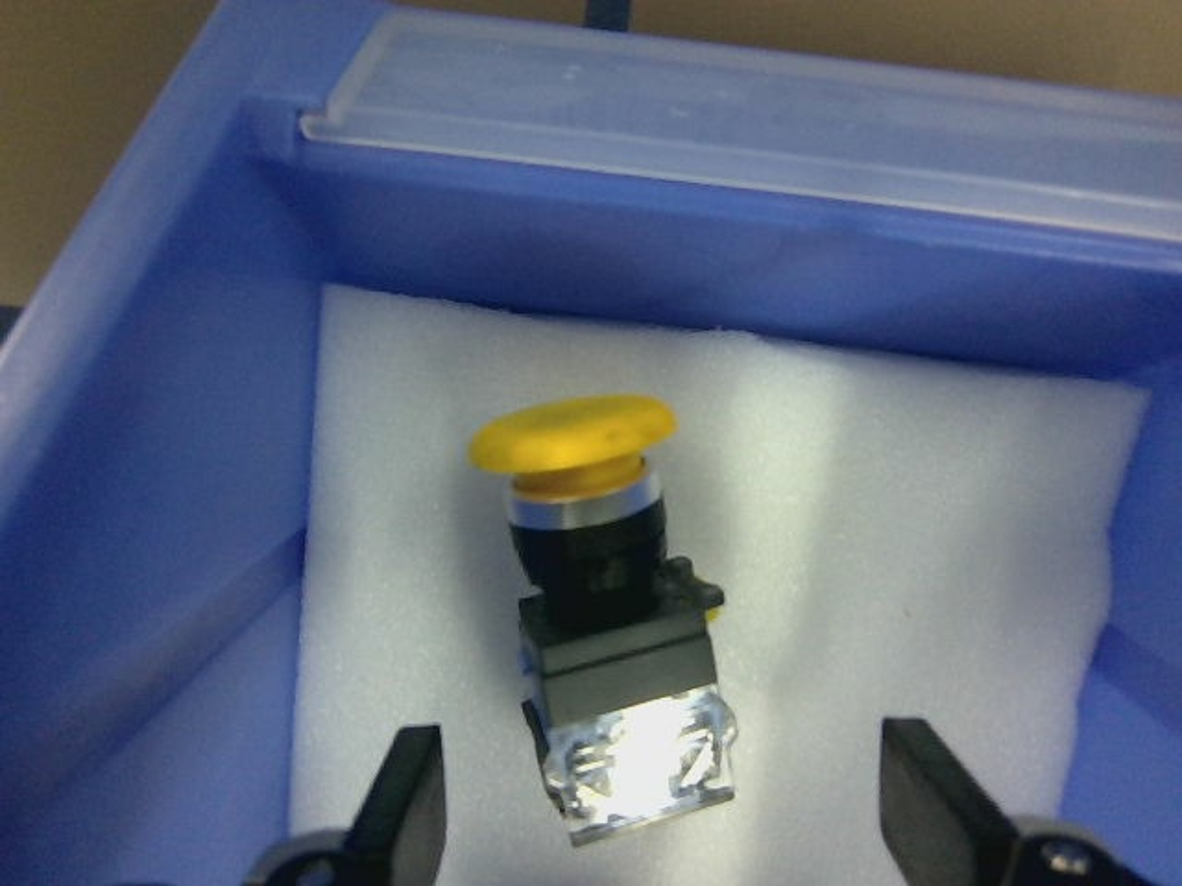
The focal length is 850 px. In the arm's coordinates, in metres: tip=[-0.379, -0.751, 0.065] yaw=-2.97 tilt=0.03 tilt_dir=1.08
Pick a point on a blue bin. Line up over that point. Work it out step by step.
Blue bin: pixel (523, 167)
Going straight down, the gripper lands at: (658, 743)
Gap right in the image ≈ -0.022 m
Gap up in the image ≈ 0.106 m
Image right, in the arm's axes = (cos(yaw), sin(yaw)) = (cos(-2.97), sin(-2.97)) = (-0.985, -0.171)
Image up, in the arm's axes = (-sin(yaw), cos(yaw)) = (0.171, -0.985)
Move = gap right * image right + gap up * image up = -0.022 * (-0.985, -0.171) + 0.106 * (0.171, -0.985) = (0.040, -0.101) m
Goal = tip + move = (-0.379, -0.751) + (0.040, -0.101) = (-0.339, -0.852) m
Distance to move = sqrt(0.040^2 + (-0.101)^2) = 0.109 m
Lined up already (within 0.02 m)? 0.109 >= 0.02, so no
